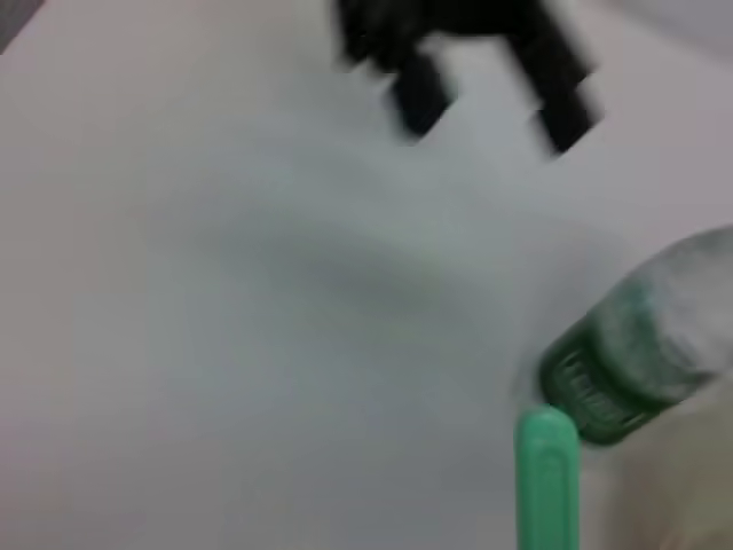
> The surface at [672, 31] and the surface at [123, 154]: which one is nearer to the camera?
When the surface at [672, 31] and the surface at [123, 154] are compared by distance to the camera, the closer is the surface at [123, 154].
